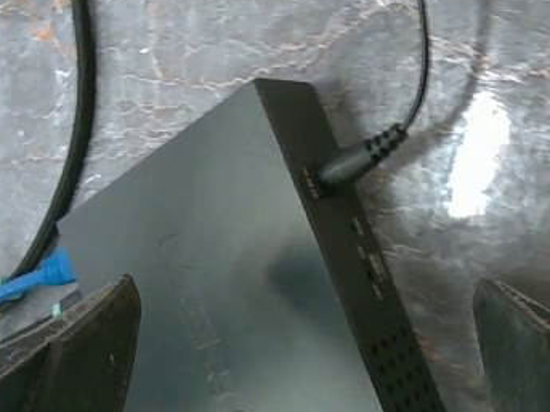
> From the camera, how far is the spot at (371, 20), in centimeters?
The camera is separated from the spot at (371, 20) by 16.2 centimeters.
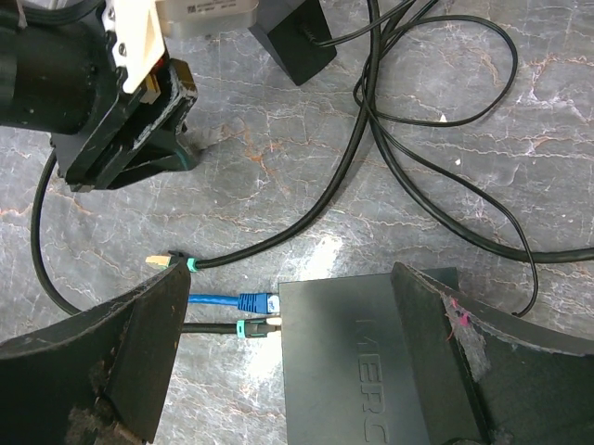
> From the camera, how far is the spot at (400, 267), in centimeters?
The camera is separated from the spot at (400, 267) by 14.3 centimeters.
